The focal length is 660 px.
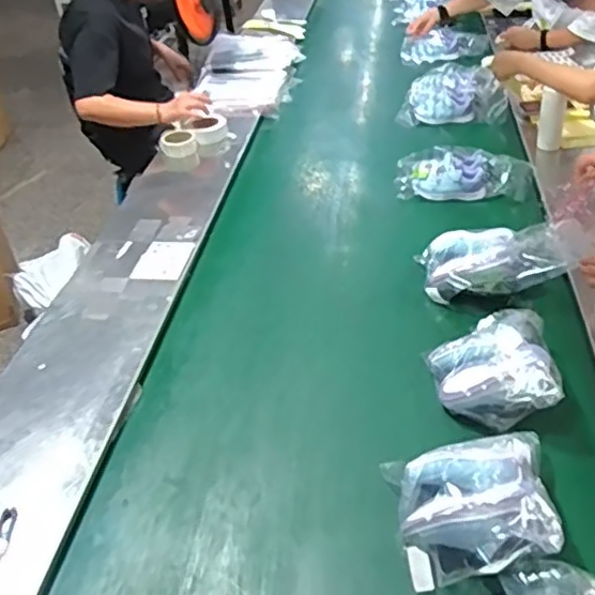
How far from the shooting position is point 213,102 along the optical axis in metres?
2.01

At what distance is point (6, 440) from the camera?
110.7cm

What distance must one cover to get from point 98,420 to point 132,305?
0.28m

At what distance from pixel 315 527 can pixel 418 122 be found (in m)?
1.33

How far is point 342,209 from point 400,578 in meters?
0.94

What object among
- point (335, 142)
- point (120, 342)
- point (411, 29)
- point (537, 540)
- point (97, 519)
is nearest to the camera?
point (537, 540)

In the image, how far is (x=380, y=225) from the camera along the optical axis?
5.125 feet

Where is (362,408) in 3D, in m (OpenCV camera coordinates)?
(0.109, 0.183, 1.113)

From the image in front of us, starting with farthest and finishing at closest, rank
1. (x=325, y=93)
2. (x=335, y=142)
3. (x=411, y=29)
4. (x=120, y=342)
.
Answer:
(x=411, y=29)
(x=325, y=93)
(x=335, y=142)
(x=120, y=342)

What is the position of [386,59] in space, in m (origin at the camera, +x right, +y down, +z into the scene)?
(0.361, -0.970, 2.569)

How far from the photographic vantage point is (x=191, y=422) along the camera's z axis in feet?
3.71

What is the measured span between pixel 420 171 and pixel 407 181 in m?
0.04

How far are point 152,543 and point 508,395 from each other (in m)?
0.55

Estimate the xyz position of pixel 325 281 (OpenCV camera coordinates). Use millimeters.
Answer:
(62, -35, 1418)

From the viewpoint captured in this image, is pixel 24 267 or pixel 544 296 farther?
pixel 24 267

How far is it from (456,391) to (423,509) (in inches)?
8.57

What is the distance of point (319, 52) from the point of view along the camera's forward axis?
250.7 cm

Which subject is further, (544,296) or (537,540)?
(544,296)

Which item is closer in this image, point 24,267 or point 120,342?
point 120,342

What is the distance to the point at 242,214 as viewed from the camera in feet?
5.33

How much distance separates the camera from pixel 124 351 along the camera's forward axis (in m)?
1.23

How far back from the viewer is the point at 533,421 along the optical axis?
1.04 metres

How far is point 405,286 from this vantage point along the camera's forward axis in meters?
1.37
